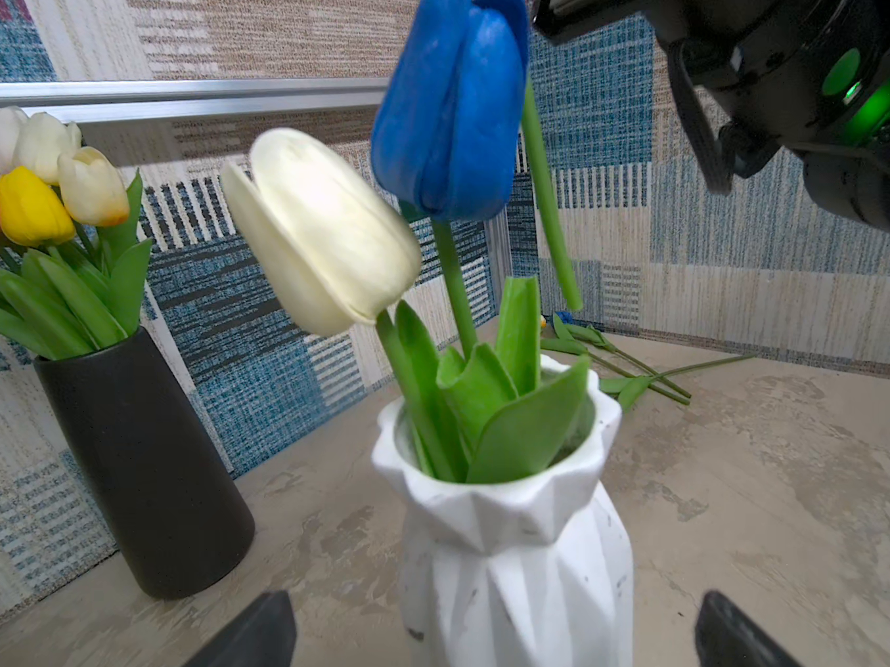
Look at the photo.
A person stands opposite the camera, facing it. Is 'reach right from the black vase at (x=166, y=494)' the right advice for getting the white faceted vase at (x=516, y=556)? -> no
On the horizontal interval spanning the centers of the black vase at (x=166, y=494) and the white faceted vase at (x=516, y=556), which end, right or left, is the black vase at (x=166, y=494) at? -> left
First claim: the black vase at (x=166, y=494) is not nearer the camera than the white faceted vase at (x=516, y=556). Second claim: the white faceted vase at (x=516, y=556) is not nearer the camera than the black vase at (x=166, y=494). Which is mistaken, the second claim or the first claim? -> the second claim
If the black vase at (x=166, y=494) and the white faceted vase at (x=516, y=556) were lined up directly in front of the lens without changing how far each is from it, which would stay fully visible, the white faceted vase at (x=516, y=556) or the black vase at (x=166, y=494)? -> the white faceted vase
